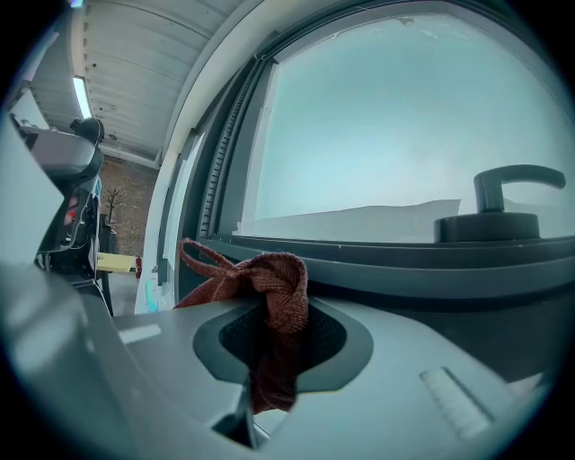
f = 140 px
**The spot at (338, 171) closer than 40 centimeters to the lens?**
yes

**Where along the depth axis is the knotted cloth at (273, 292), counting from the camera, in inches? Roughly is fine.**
roughly 3 inches

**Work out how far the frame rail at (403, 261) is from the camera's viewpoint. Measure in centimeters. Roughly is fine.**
roughly 7 centimeters

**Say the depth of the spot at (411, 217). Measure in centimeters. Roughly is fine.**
roughly 11 centimeters

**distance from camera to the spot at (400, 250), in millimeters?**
roughly 75 millimeters

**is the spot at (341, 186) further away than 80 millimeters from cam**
yes

